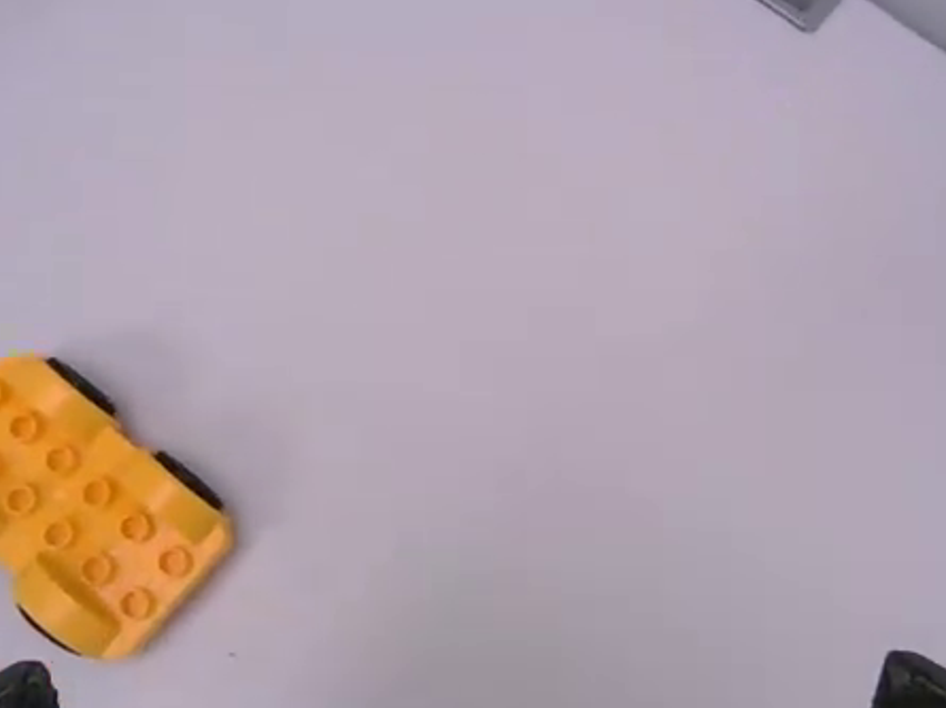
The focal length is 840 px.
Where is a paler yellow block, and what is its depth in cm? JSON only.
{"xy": [26, 475], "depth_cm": 25.3}
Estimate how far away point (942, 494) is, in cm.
28.7
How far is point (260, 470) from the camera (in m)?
0.277
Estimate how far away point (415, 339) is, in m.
0.291
